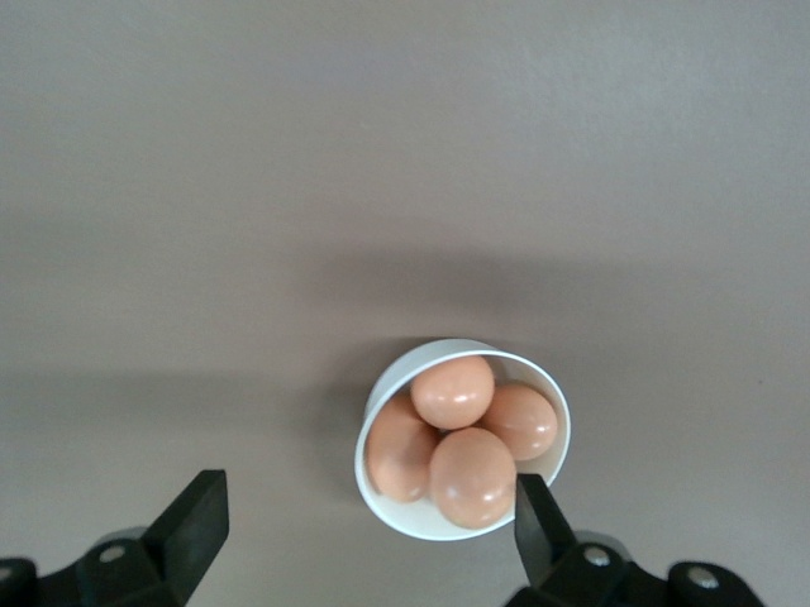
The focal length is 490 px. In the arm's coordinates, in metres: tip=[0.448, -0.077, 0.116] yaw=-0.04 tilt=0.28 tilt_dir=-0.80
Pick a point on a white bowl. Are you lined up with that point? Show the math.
White bowl: at (392, 380)
Where the gripper would land: (342, 348)
Offset right in the image ≈ 0.023 m
Offset up in the image ≈ -0.008 m
Image right, in the arm's axes = (cos(yaw), sin(yaw)) = (cos(-0.04), sin(-0.04)) = (0.999, -0.040)
Image up, in the arm's axes = (-sin(yaw), cos(yaw)) = (0.040, 0.999)
Move = offset right × image right + offset up × image up = 0.023 × (0.999, -0.040) + (-0.008) × (0.040, 0.999) = (0.023, -0.009) m
Goal = tip + move = (0.448, -0.077) + (0.023, -0.009) = (0.471, -0.086) m
Distance to move = √(0.023² + (-0.009)²) = 0.025 m
Lined up (within 0.02 m)? 0.025 ≥ 0.02, so no
